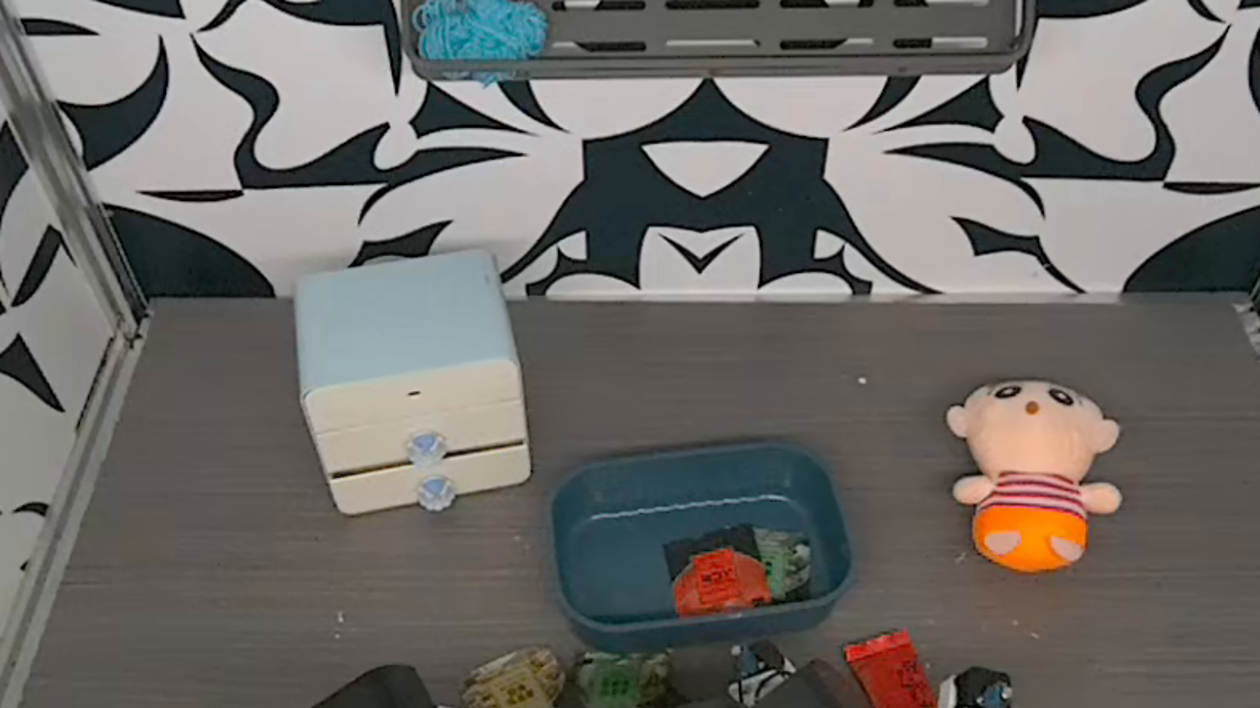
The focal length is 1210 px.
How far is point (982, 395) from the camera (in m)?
1.06
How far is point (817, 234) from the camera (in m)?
1.21
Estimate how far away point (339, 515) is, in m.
1.06
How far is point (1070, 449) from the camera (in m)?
1.02
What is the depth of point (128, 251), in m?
1.22
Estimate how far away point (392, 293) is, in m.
1.01
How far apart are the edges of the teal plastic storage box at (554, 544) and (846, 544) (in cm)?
24.8
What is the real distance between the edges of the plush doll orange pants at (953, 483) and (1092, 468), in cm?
11.7
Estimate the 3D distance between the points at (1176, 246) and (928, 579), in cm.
47.1
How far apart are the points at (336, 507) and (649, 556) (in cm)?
27.2
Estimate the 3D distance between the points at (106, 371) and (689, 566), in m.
0.65
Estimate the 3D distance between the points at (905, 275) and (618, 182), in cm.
31.9
